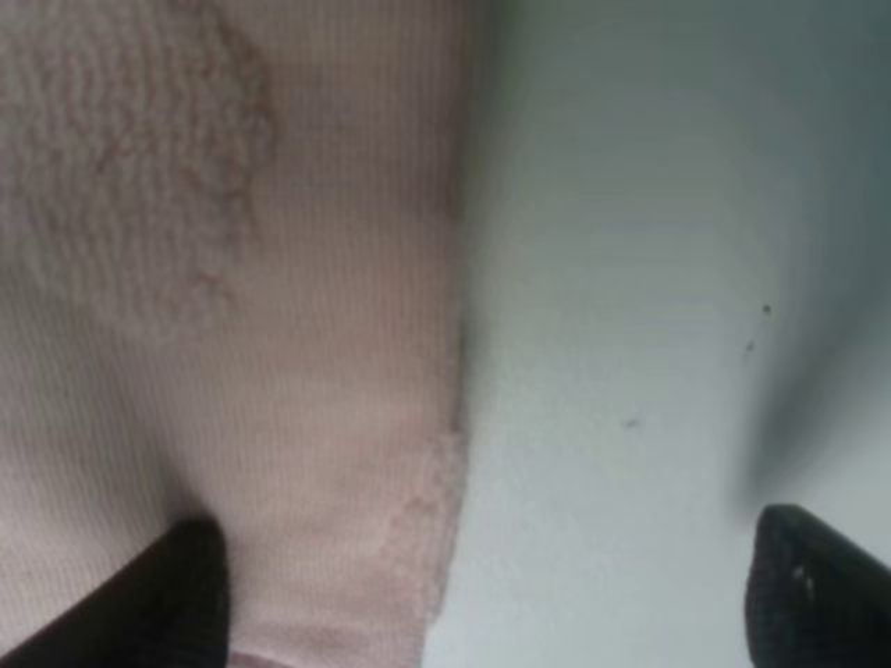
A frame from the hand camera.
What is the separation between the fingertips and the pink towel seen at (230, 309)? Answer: 50 mm
